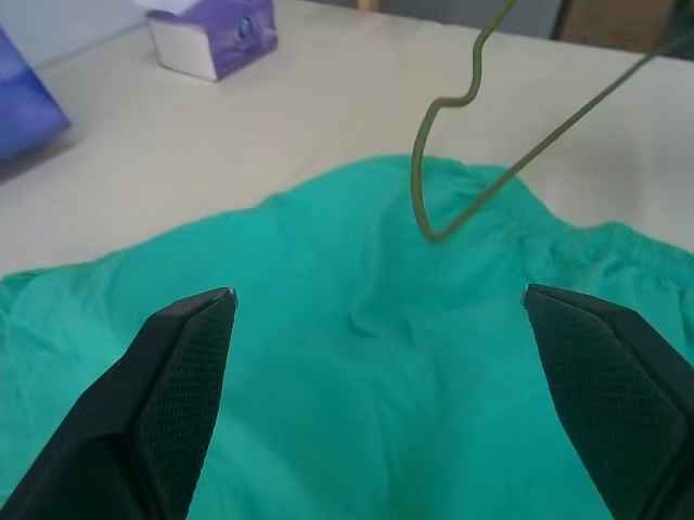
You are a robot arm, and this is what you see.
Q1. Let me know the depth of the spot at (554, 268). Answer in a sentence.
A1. Judging by eye, the spot at (554, 268) is 25.1 centimetres from the camera.

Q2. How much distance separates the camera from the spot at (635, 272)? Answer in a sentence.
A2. In this image, the depth of the spot at (635, 272) is roughly 24.0 centimetres.

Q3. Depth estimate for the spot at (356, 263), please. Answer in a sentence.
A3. The camera is separated from the spot at (356, 263) by 26.0 centimetres.

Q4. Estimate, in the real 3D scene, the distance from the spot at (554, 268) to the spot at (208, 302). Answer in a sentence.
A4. The distance from the spot at (554, 268) to the spot at (208, 302) is 22.1 centimetres.

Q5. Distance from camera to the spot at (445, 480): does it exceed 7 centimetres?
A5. yes

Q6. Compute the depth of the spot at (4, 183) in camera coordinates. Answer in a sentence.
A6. From the viewpoint of this photo, the spot at (4, 183) is 33.8 centimetres away.

